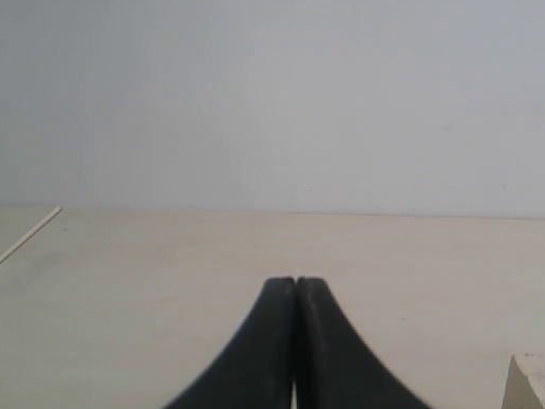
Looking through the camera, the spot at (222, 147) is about 682mm away.
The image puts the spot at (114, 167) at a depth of 711mm.
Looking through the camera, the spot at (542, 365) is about 295mm away.
